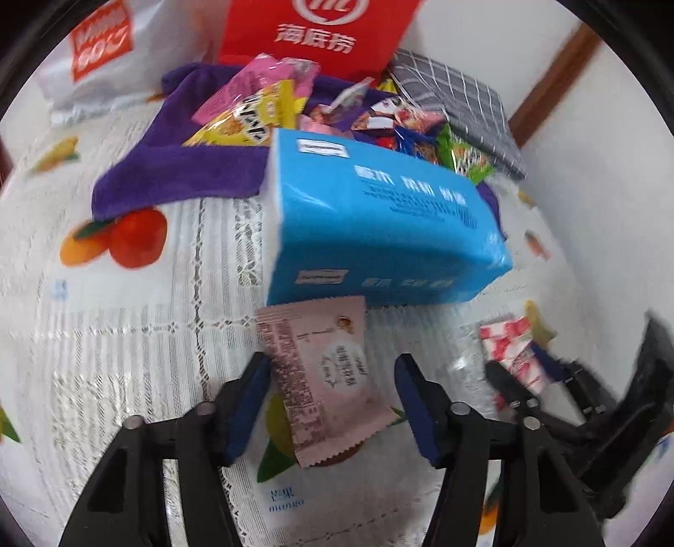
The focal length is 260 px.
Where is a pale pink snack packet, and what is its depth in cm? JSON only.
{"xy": [324, 379], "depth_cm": 11.1}
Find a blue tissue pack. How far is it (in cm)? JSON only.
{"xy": [379, 227], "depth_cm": 10.5}
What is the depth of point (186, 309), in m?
0.12
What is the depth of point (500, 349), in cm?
15.9
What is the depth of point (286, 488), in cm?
9.3
